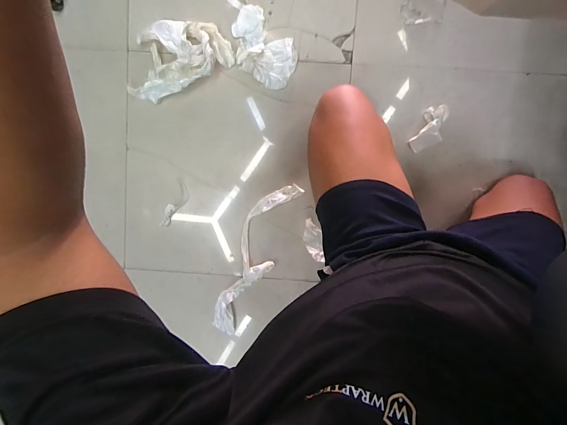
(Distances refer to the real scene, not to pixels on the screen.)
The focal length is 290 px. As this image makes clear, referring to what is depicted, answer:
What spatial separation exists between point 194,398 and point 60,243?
0.132 meters

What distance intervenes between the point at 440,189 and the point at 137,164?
846 millimetres

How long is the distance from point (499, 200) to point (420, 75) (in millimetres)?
376

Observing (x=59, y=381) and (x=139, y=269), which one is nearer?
(x=59, y=381)

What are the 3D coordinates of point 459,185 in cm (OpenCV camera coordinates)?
(48.3, -7.6, 80.8)

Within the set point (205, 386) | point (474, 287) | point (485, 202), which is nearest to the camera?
point (205, 386)

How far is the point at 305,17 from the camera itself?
77.9 centimetres

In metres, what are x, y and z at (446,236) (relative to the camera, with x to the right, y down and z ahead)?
(0.288, 0.042, 0.518)

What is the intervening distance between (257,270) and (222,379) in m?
0.590

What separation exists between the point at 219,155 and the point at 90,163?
326 millimetres

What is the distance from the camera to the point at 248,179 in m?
0.830

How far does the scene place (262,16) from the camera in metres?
0.773

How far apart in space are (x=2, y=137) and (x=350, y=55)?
2.702 ft

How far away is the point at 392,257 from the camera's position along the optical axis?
481mm

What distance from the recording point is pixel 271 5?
30.53 inches

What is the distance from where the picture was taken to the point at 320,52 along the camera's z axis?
78.7 centimetres

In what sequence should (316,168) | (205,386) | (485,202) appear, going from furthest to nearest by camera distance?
(485,202), (316,168), (205,386)

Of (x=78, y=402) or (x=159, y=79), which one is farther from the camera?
(x=159, y=79)

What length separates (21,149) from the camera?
14.0 centimetres

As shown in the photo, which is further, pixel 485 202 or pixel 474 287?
pixel 485 202

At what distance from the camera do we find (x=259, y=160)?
0.823m

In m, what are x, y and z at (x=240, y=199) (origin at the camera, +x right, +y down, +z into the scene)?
(-0.123, -0.037, 0.832)

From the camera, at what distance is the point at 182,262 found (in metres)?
0.845
